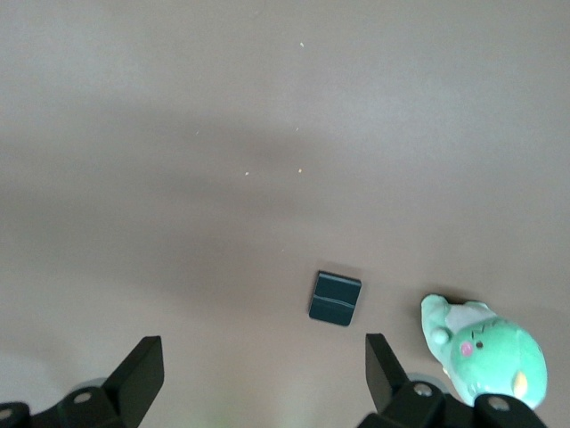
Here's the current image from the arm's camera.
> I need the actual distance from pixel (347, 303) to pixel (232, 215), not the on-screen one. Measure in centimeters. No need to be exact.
Roughly 24 cm.
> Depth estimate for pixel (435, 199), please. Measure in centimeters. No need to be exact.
The camera is 52 cm from pixel (435, 199).
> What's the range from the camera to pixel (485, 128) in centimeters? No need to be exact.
49 cm from the camera.
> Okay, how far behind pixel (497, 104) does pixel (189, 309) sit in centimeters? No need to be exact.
I'd say 14 cm.
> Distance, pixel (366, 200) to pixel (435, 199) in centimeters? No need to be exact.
They're about 10 cm apart.
